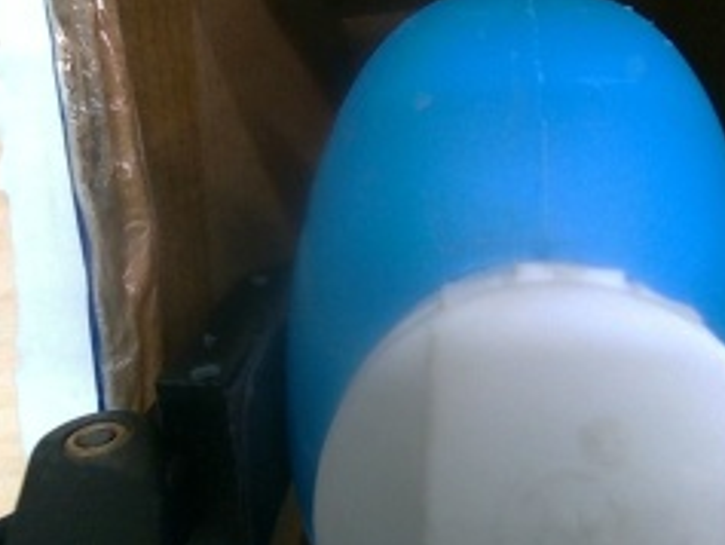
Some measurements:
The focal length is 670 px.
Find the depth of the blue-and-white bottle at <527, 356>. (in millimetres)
56
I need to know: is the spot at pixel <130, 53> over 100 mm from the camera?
no
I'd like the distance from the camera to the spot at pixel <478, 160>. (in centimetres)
6.6
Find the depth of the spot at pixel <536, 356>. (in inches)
2.2
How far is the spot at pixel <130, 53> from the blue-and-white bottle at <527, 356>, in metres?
0.058
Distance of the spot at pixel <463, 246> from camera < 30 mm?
no
